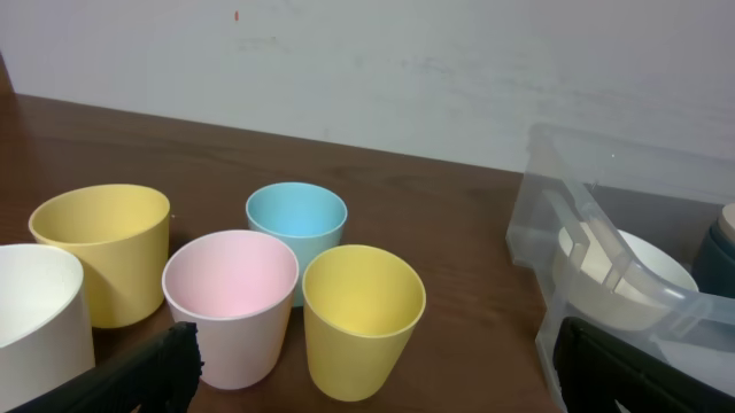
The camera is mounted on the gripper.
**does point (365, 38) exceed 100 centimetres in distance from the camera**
No.

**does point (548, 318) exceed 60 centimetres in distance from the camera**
No.

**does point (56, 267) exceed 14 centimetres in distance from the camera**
Yes.

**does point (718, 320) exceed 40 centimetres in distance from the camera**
No.

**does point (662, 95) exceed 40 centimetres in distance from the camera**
Yes.

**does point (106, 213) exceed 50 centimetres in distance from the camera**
No.

